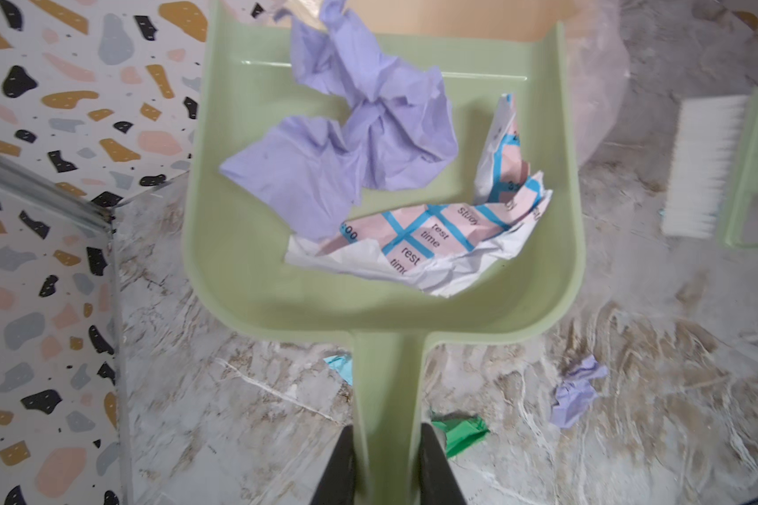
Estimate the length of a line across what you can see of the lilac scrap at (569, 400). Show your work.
Real size ≈ 8.6 cm
Opposite edges: (552, 423), (598, 363)
Size in the image = √((598 − 552)² + (423 − 363)²) = 76 px
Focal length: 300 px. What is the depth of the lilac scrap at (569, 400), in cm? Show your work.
Distance = focal length × real size ÷ size in the image = 300 × 8.6 ÷ 76 = 33.9 cm
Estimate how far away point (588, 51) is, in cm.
17.9
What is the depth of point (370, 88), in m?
0.112
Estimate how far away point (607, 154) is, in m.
0.444
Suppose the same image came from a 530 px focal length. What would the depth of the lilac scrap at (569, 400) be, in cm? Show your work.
Distance = focal length × real size ÷ size in the image = 530 × 8.6 ÷ 76 = 60.0 cm
